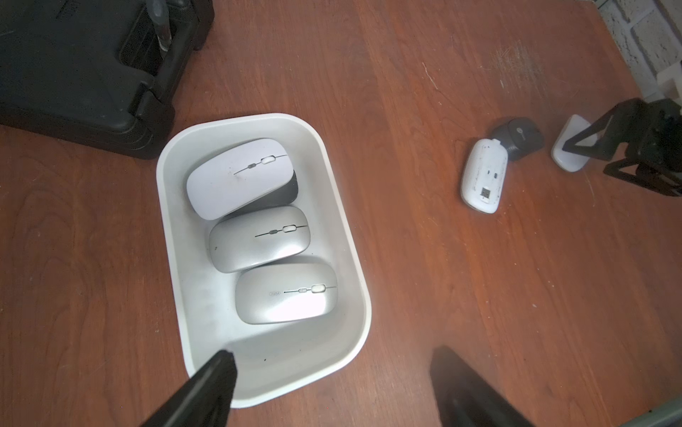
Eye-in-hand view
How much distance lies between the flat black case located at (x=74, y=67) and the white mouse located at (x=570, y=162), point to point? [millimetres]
665 mm.
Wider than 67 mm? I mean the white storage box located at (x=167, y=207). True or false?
True.
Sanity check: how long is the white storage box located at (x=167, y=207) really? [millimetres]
249 mm.
